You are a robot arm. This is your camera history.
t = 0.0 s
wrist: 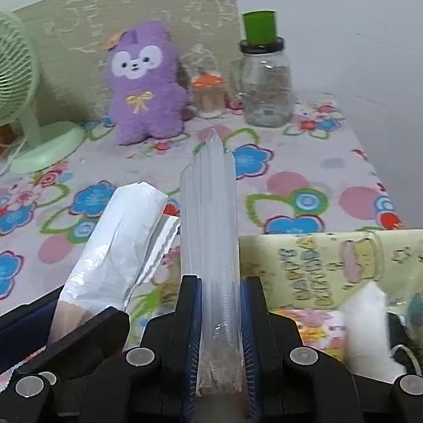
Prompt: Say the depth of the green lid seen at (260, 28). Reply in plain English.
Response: Maybe 49.2 cm.

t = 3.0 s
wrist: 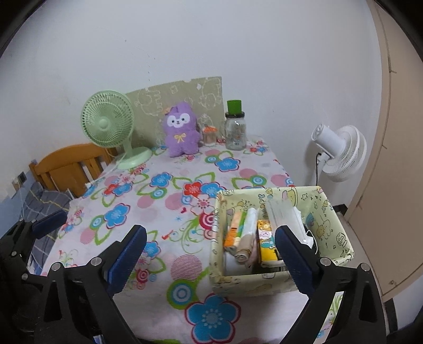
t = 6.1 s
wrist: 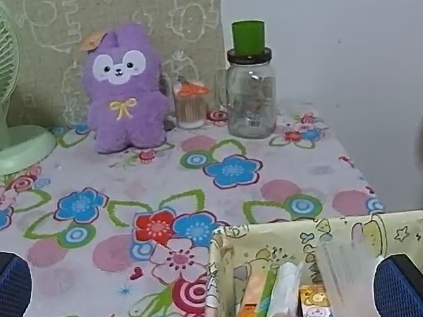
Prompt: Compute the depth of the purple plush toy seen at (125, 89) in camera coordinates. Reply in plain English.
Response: That's 66.7 cm.

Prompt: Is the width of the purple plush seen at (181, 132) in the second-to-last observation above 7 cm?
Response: yes

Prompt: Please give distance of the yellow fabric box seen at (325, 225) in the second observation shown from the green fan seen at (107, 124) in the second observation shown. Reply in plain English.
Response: Close to 63.8 cm.

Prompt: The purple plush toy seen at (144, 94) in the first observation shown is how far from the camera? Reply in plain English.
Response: The purple plush toy seen at (144, 94) in the first observation shown sits about 56.8 cm away.

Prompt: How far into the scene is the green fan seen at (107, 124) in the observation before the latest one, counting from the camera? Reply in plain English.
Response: 44.4 cm.

